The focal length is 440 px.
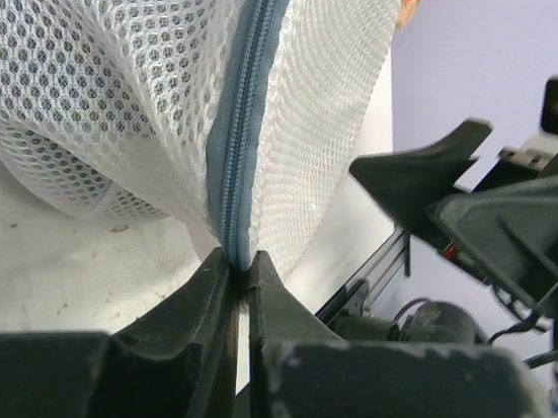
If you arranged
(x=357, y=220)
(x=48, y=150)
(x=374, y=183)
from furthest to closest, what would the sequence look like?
(x=357, y=220), (x=374, y=183), (x=48, y=150)

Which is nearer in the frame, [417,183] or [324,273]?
[417,183]

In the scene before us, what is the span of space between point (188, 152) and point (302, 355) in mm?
81

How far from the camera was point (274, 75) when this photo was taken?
0.342ft

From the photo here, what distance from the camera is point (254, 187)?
4.31 inches

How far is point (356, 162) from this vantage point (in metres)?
0.293

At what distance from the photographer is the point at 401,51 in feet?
2.155

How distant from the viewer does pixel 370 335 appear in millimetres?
450

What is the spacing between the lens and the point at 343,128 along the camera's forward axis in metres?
0.223

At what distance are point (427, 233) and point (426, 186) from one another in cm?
3.4

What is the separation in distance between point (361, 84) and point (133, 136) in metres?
0.133

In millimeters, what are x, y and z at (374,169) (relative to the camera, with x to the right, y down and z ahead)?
(64, -27, 299)

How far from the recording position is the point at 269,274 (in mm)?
114

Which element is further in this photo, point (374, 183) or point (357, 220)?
point (357, 220)

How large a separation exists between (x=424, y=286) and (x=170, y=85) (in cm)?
71.8

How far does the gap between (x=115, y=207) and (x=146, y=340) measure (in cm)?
14.3

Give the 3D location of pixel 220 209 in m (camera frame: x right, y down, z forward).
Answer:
(-0.015, 0.000, 0.111)

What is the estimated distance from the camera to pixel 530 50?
58.5 cm

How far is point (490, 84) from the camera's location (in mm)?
616

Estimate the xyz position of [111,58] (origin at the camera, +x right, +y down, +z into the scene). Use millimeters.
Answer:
(-45, -41, 115)

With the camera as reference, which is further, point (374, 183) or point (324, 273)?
point (324, 273)

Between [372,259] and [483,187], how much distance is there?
288 mm

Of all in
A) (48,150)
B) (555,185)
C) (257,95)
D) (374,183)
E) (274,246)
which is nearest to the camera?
(257,95)
